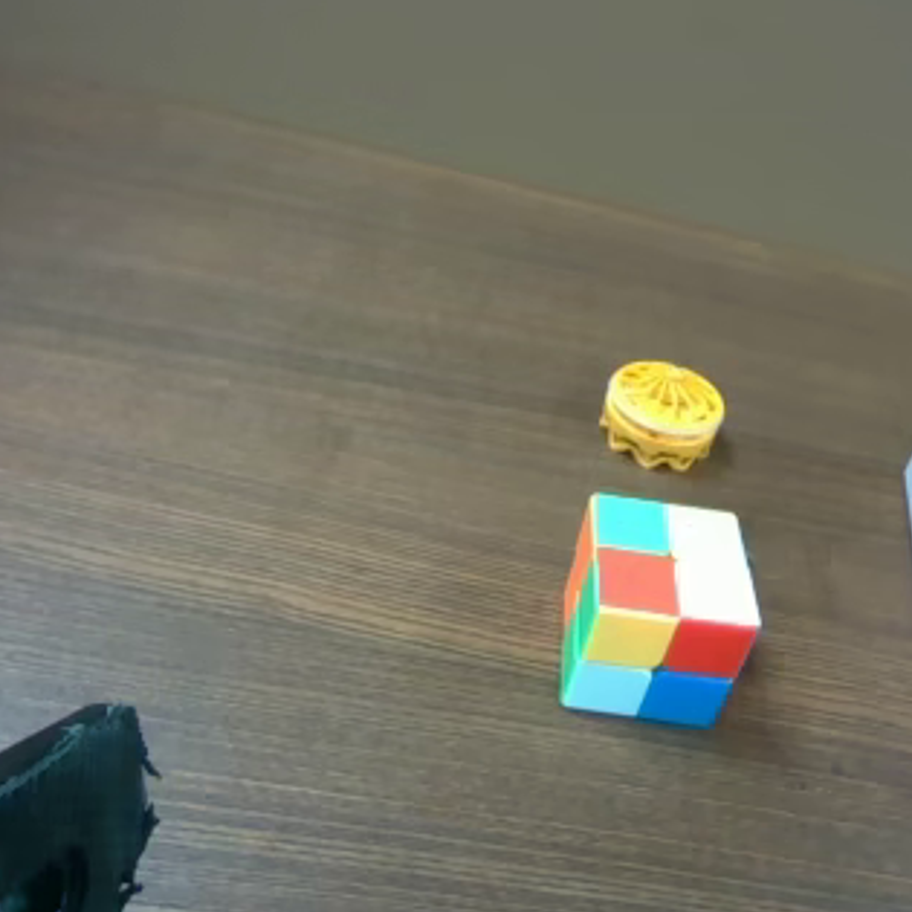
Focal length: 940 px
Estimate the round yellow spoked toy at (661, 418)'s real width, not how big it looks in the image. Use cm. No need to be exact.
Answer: Somewhere near 5 centimeters.
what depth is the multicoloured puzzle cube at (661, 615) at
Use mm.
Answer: 271 millimeters or so.
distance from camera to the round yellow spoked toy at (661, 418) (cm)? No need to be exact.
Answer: About 40 centimeters.
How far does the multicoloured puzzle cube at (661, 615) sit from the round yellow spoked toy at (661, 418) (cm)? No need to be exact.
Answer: Around 14 centimeters, point to point.
